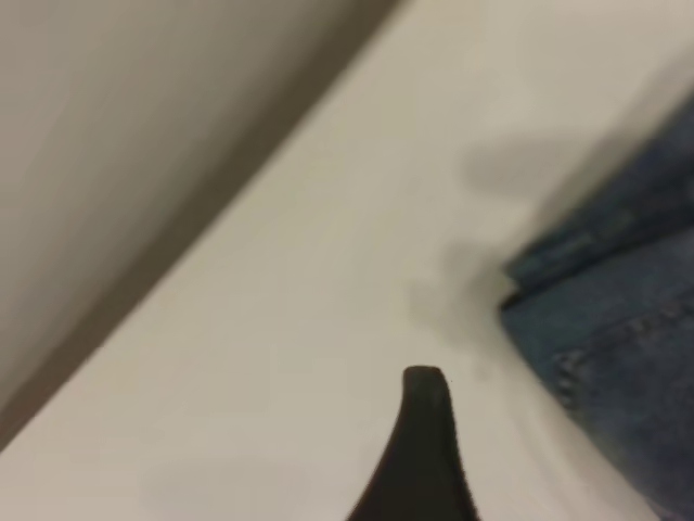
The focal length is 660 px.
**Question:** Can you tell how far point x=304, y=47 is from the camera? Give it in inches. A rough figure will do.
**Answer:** Estimated at 17 in.

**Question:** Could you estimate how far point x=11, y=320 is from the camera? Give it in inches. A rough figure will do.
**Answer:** Depth: 18 in.

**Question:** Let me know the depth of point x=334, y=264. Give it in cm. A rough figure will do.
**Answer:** Somewhere near 40 cm.

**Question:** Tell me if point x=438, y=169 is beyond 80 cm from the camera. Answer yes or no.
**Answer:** No.

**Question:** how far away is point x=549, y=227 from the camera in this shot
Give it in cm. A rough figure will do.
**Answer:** 35 cm from the camera.

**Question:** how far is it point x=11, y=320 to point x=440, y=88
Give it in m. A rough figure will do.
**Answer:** They're about 0.32 m apart.

